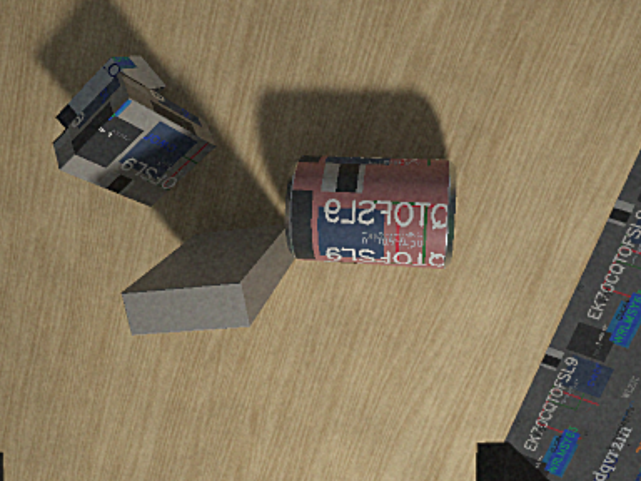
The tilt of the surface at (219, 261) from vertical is 0°.
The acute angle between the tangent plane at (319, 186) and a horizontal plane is 38°.
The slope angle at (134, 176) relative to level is 50°.
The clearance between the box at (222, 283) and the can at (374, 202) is 1.1 centimetres.
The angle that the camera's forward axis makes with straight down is 19°.
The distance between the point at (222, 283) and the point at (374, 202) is 11.0 centimetres.
